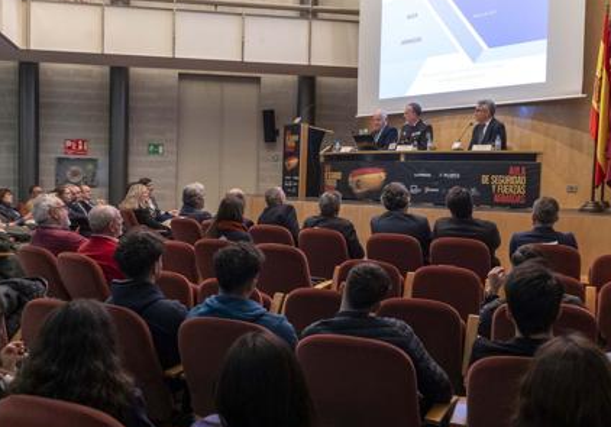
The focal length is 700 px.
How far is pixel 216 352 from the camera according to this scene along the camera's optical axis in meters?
2.62

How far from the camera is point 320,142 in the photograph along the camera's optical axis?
33.1ft

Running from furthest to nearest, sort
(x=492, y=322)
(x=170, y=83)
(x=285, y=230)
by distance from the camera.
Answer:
(x=170, y=83)
(x=285, y=230)
(x=492, y=322)

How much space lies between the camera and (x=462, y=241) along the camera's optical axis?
461 centimetres

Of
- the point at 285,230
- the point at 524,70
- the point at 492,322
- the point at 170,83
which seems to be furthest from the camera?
the point at 170,83

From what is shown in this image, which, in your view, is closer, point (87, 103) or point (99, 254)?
point (99, 254)

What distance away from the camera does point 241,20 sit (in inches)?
444

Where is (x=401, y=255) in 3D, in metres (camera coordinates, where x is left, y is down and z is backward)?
(-0.67, 0.29, -4.87)

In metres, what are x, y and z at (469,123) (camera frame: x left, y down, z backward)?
(-2.16, -1.18, -9.25)

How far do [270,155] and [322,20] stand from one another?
115 inches

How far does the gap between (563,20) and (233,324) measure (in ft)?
22.3

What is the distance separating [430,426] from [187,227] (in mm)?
3896

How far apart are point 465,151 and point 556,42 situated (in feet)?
6.43

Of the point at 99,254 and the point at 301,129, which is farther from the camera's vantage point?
the point at 301,129

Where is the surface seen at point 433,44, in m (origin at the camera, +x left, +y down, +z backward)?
(-1.71, -2.26, -9.35)

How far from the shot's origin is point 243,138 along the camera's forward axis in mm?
13398

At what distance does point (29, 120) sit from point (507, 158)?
8.72 metres

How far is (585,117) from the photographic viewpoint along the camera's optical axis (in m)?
8.25

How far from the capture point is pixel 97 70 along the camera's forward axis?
42.2 ft

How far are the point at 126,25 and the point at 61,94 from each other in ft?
8.39

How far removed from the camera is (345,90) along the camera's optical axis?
13.4m

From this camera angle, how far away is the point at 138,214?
7.64 m

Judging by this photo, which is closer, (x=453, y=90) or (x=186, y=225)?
(x=186, y=225)
